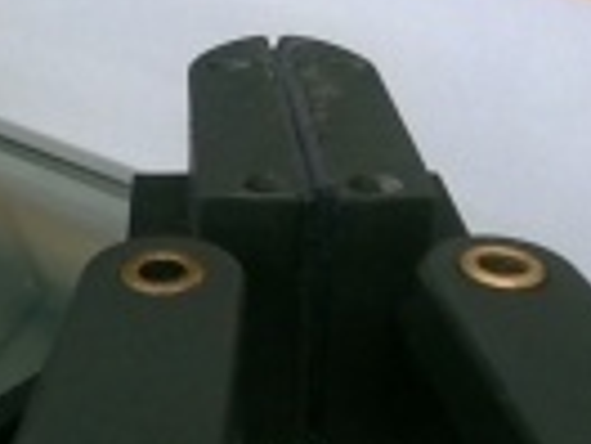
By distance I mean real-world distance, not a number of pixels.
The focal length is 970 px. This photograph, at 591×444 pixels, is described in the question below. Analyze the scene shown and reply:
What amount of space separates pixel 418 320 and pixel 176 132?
191mm

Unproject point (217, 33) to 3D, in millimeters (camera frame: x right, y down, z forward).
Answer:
(-24, -57, 288)

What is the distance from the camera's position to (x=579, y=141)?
24.6 centimetres

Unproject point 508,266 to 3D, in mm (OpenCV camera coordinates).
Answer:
(17, 3, 81)

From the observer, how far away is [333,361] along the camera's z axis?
0.088m

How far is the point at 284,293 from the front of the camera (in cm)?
8.7

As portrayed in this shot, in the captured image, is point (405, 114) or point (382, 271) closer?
point (382, 271)

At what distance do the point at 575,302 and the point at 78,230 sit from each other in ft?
0.597

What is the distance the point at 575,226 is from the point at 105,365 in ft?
0.589

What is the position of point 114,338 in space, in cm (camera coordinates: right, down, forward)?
(-1.3, 0.8, 6.9)

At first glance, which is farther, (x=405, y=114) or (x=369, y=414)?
(x=405, y=114)

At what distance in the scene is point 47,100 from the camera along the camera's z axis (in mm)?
276

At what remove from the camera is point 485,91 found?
26.0 cm

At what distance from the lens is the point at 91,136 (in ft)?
0.865

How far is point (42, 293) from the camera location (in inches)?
8.99

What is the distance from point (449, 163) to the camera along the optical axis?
0.244m

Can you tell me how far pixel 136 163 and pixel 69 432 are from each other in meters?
0.199

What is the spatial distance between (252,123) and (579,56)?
18.9 centimetres

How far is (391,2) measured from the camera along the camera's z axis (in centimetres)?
29.0

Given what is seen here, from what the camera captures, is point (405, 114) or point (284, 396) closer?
point (284, 396)
